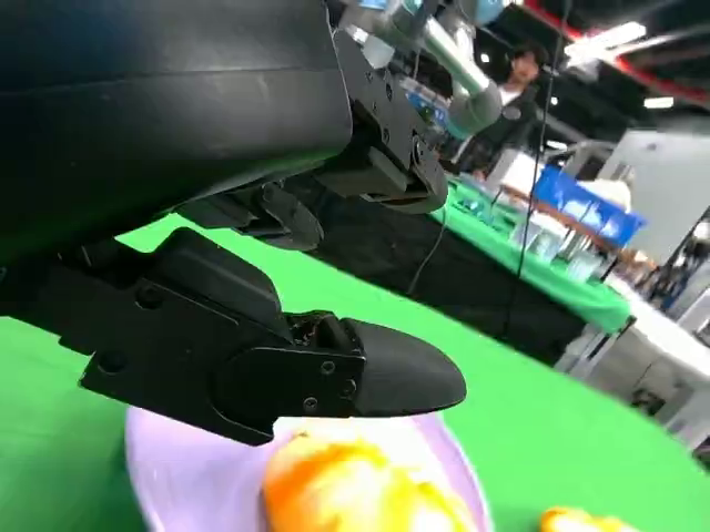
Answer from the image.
**Question:** Please estimate how far the bread at (355, 493) lies from the plate at (184, 482).
A: 123 millimeters
B: 27 millimeters
C: 74 millimeters
D: 45 millimeters
**Answer:** C

**Question:** Determine whether the spot at (324, 258) is positioned at a distance of less than 500 millimeters from the camera.
A: No
B: Yes
**Answer:** A

**Question:** Taking the spot at (556, 262) as the closer one, how much farther is the spot at (681, 61)?
A: 3813 millimeters
B: 10034 millimeters
C: 16276 millimeters
D: 6185 millimeters
**Answer:** A

**Question:** Looking at this photo, what's the depth of the bread at (355, 493)?
A: 104 millimeters
B: 175 millimeters
**Answer:** B

